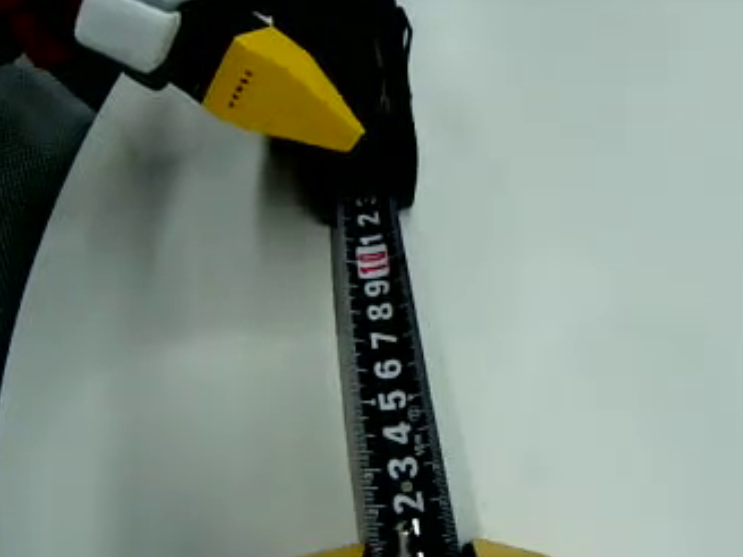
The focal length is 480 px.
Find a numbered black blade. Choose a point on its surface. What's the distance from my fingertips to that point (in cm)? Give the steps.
Where the fingertips would meet: pixel (435, 537), depth ≈ 12.5 cm
Numbered black blade: pixel (402, 490), depth ≈ 11.8 cm
Ahead = object depth - fingertip depth = 11.8 - 12.5 = -0.7 cm
Right of the fingertips ≈ -0.9 cm
Down from the fingertips ≈ -1.7 cm
Straight-line distance = √(ahead² + right² + down²) = √((-0.7)² + (-0.9)² + (-1.7)²) = 2.0 cm
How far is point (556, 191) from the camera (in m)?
0.19
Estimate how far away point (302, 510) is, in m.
0.13
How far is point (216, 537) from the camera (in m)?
0.13
